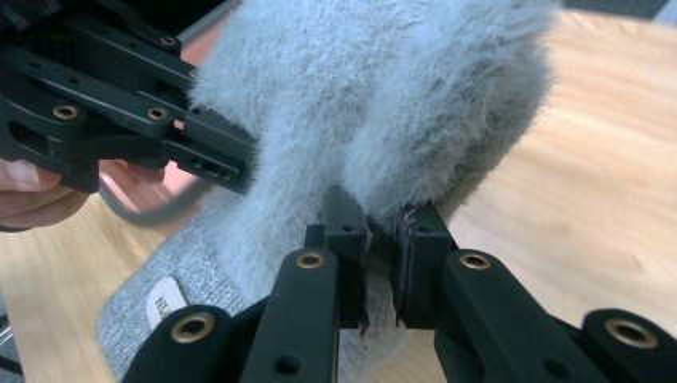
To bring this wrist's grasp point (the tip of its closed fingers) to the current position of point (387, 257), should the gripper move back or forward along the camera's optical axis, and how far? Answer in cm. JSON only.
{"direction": "back", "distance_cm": 2.1}

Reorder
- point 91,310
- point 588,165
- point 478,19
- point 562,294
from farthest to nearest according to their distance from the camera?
point 91,310, point 588,165, point 562,294, point 478,19

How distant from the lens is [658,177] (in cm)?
23.9

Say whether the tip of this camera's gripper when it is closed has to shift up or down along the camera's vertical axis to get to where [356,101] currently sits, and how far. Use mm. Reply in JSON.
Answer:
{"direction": "up", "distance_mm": 32}

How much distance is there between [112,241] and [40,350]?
100 mm

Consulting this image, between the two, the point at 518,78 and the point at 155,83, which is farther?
the point at 155,83

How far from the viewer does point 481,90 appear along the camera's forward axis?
76 millimetres

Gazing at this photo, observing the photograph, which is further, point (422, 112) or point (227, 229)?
point (227, 229)

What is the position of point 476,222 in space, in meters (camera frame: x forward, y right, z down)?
(0.255, 0.103, 0.022)

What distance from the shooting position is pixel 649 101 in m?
0.27

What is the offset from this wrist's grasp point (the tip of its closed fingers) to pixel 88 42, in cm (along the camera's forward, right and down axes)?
(0.8, -9.6, -6.1)

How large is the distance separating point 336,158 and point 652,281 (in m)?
0.23

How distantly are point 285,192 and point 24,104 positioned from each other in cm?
7.5

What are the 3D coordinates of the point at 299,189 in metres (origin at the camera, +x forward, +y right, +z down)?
(0.098, -0.011, -0.001)

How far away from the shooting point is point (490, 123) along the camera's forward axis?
0.274 feet

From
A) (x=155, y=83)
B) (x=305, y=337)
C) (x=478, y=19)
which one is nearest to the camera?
(x=305, y=337)

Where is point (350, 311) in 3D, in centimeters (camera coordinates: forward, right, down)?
(8.0, 0.3, 2.8)

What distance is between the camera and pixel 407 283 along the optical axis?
7.7 centimetres

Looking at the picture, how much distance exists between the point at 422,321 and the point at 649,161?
0.27 meters

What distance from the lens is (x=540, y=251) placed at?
232 millimetres

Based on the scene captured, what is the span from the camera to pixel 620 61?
0.30 metres

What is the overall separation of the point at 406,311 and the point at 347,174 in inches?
1.44

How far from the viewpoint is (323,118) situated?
9.2 cm

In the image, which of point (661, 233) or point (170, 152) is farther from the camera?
point (661, 233)

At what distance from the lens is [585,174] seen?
0.25 m

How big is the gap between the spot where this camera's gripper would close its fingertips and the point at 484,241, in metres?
0.17

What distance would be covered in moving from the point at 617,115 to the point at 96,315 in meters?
0.46
